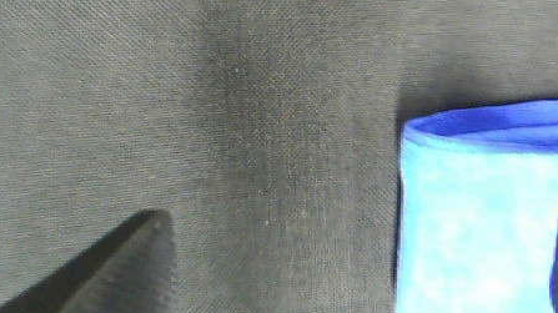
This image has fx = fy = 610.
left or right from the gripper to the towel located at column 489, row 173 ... Right
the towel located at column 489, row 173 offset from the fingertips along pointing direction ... 15.9 centimeters
